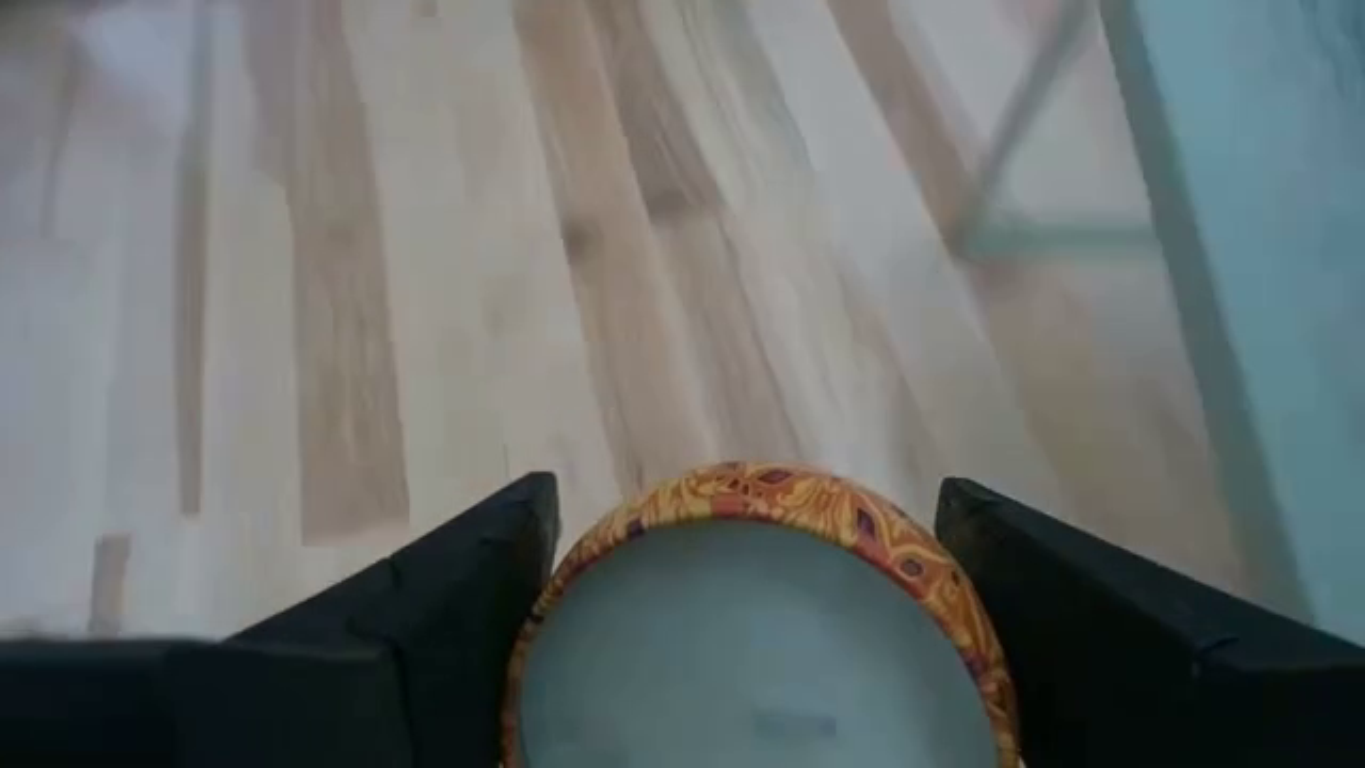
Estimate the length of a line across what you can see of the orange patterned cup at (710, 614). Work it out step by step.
Actual size ≈ 5.2 cm
Edge pixels: (532, 614), (986, 614)
Size in pixels = 986 - 532 = 454 px
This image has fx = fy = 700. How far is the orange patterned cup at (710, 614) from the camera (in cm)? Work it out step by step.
Depth = focal length · actual size / size in pixels = 700 · 5.2 / 454 = 8.0 cm
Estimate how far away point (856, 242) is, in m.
0.337
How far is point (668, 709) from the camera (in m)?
0.079
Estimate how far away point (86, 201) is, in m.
0.376
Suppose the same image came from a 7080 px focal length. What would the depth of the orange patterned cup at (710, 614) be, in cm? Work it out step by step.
Depth = focal length · actual size / size in pixels = 7080 · 5.2 / 454 = 81.1 cm
